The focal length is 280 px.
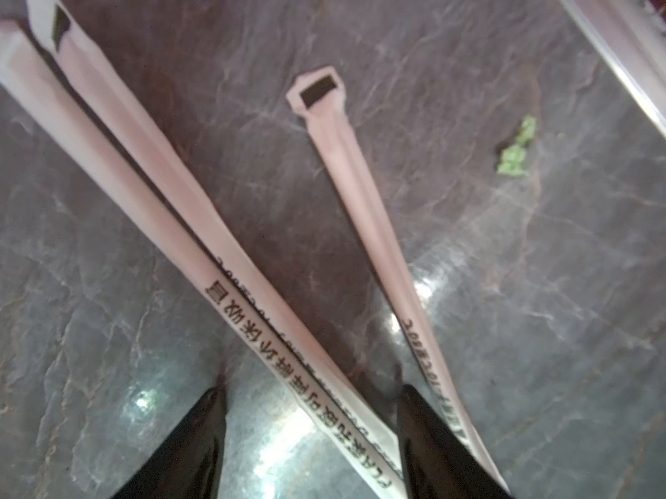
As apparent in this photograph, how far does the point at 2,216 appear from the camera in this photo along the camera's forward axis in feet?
0.25

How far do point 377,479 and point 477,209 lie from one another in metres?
0.10

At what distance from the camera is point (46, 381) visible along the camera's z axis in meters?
0.09

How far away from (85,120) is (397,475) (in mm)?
151

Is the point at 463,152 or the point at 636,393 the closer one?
the point at 463,152

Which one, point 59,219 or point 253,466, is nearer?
point 59,219

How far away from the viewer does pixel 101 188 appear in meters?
0.08

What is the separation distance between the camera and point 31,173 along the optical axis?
7.6 cm

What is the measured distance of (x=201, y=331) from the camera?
0.09 meters

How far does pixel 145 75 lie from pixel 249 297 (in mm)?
67

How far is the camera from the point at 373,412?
100mm

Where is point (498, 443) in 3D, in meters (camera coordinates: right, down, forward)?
(0.060, 0.067, 0.110)

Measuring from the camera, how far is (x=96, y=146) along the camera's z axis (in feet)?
0.24

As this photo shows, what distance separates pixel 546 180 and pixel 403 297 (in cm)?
5.4

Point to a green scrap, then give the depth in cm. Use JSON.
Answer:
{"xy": [517, 151], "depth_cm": 8.9}

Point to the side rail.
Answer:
[648,64]

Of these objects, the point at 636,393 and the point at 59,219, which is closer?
the point at 59,219

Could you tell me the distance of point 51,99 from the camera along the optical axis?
0.233 feet

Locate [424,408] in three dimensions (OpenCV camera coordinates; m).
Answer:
(0.026, 0.043, 0.084)
